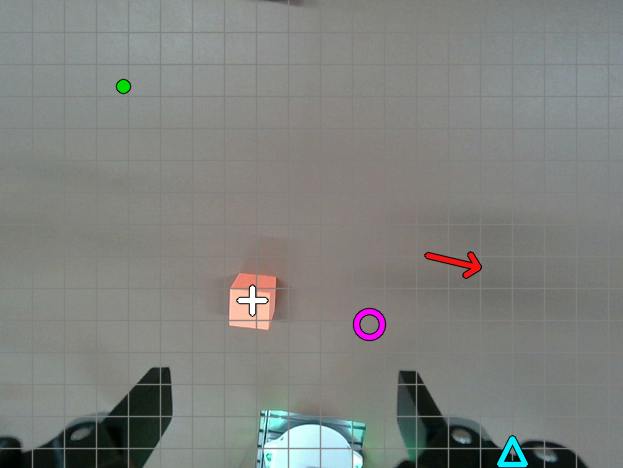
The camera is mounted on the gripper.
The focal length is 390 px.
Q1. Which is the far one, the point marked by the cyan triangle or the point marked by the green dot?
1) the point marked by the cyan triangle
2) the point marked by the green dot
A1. 1

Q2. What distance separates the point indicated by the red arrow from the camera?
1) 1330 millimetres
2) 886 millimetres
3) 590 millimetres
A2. 3

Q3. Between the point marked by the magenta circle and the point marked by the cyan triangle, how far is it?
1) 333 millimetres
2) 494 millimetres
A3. 1

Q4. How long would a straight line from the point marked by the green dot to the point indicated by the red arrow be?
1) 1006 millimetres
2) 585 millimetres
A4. 2

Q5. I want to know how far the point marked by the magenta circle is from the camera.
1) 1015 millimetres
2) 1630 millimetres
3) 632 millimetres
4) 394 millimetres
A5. 3

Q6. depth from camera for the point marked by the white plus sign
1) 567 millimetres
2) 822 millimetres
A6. 1

